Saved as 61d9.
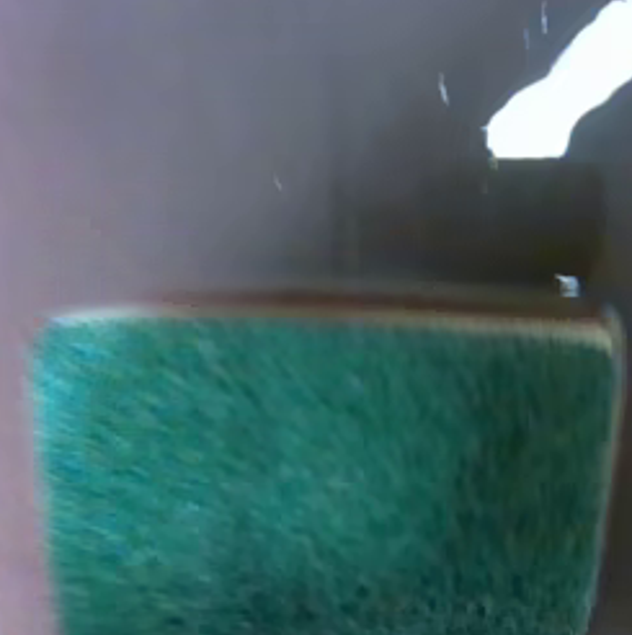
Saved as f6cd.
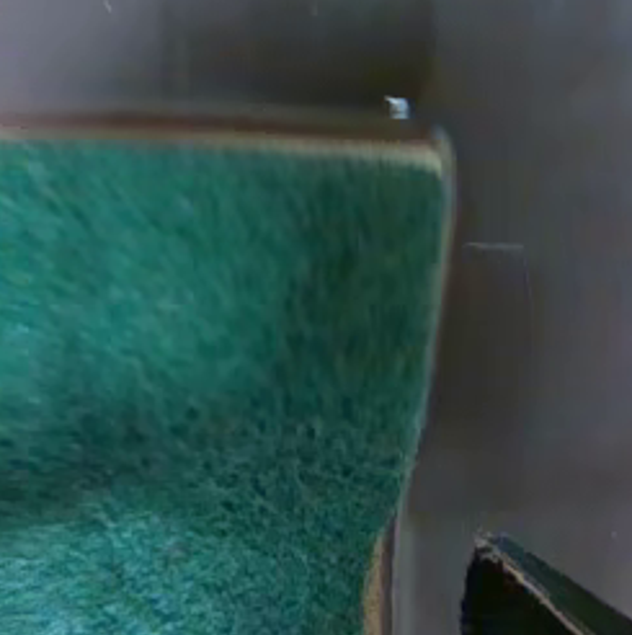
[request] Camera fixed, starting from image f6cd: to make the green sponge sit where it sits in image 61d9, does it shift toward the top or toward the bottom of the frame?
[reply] Toward the bottom.
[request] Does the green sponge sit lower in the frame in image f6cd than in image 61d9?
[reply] No.
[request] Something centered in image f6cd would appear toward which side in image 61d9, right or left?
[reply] Right.
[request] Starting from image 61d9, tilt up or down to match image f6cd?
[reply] Down.
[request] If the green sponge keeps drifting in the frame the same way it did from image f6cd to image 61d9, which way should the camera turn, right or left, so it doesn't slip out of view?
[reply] Right.
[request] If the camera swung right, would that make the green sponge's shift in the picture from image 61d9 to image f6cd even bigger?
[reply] Yes.
